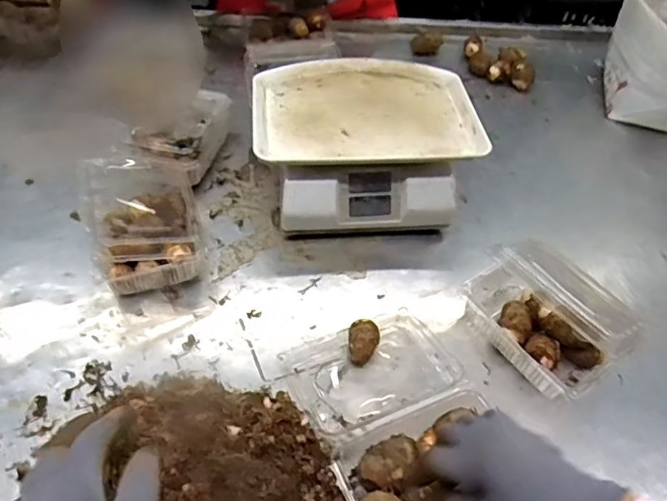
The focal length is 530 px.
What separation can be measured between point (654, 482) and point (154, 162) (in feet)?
2.283

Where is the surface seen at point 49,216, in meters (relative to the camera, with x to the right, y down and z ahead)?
(-0.380, -0.046, 0.709)

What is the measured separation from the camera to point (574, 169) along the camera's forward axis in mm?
858

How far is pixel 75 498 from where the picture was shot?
0.977ft

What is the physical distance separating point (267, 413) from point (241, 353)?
0.279ft

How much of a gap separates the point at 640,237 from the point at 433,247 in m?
0.311

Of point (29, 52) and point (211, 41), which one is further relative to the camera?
point (211, 41)

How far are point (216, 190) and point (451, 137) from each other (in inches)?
13.38

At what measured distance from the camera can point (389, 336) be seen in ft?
2.032

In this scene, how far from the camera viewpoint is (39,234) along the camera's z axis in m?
0.686

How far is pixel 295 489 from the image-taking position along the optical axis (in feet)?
1.583

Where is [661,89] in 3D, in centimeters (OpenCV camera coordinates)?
(55.6, -27.2, 89.4)

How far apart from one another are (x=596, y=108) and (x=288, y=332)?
0.765 m

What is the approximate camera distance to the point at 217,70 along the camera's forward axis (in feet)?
3.225

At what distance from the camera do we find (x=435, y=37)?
1038 mm

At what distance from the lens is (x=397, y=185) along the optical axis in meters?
0.689

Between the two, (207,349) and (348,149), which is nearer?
(207,349)

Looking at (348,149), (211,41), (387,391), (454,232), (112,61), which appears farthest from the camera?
(211,41)

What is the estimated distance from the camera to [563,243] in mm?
778

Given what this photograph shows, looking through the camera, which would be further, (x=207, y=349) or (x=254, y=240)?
(x=254, y=240)

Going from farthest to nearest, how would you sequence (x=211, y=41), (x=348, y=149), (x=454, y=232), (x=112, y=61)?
(x=211, y=41), (x=112, y=61), (x=454, y=232), (x=348, y=149)

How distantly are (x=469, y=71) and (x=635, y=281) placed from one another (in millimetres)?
531

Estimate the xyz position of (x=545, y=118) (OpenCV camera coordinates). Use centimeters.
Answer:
(39.1, -24.2, 97.1)
